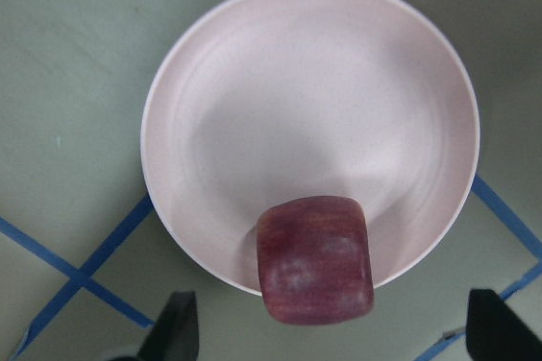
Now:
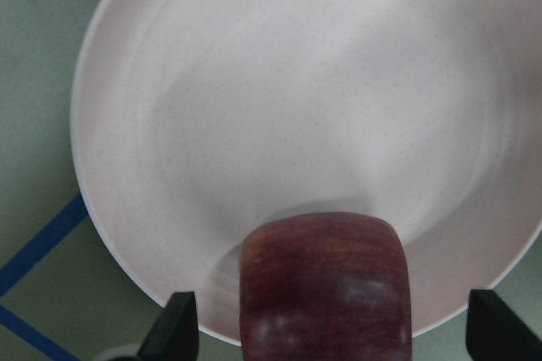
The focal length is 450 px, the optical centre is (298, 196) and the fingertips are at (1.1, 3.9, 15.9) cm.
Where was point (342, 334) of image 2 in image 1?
[323, 272]
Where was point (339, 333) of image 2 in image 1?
[321, 272]
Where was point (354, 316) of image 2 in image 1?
[329, 260]
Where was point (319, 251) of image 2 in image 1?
[305, 220]
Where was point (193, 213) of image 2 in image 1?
[223, 205]
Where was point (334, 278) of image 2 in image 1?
[315, 237]
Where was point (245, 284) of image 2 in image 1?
[260, 246]
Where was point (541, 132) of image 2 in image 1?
[458, 130]
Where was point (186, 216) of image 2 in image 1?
[218, 207]
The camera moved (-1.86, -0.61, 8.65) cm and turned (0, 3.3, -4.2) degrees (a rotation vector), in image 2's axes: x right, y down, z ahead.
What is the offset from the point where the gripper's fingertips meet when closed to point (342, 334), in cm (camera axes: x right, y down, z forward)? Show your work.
In image 1: (323, 272)
Lens distortion: small
With the camera's turn undone = (323, 272) rotated by (0, -3.3, 4.2) degrees = (291, 273)
Disparity in y = 273 - 334 = -61 px
Pixels from centre = 273 - 196 = 77 px
Depth = (focal length × move down - pixels from centre × move ahead) / disparity = (450 × (-0.61) - 77 × 8.65) / (-61) = (-274.5 - 666.05) / (-61) = -940.55 / (-61) = 15.4 cm
Right of the camera = (x - centre x) × depth / focal length = (342 - 298) × 15.4 / 450 = 1.5 cm
Down from the camera = (y - centre y) × depth / focal length = (334 - 196) × 15.4 / 450 = 4.7 cm
From the fingertips = (right, down, depth) - fingertips = (1.5, 4.7, 15.4) - (1.1, 3.9, 15.9) = (0.4, 0.8, -0.5) cm
Between the fingers? yes
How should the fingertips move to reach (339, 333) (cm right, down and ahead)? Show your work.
In image 1: (321, 272)
Lens distortion: small
With the camera's turn undone = (321, 272) rotated by (0, -3.3, 4.2) degrees = (289, 272)
Disparity in y = 272 - 333 = -61 px
Pixels from centre = 272 - 196 = 76 px
Depth = (focal length × move down - pixels from centre × move ahead) / disparity = (450 × (-0.61) - 76 × 8.65) / (-61) = (-274.5 - 657.4) / (-61) = -931.9 / (-61) = 15.3 cm
Right of the camera = (x - centre x) × depth / focal length = (339 - 298) × 15.3 / 450 = 1.4 cm
Down from the camera = (y - centre y) × depth / focal length = (333 - 196) × 15.3 / 450 = 4.7 cm
From the fingertips = (right, down, depth) - fingertips = (1.4, 4.7, 15.3) - (1.1, 3.9, 15.9) = (0.3, 0.8, -0.6) cm
Between the fingers? yes
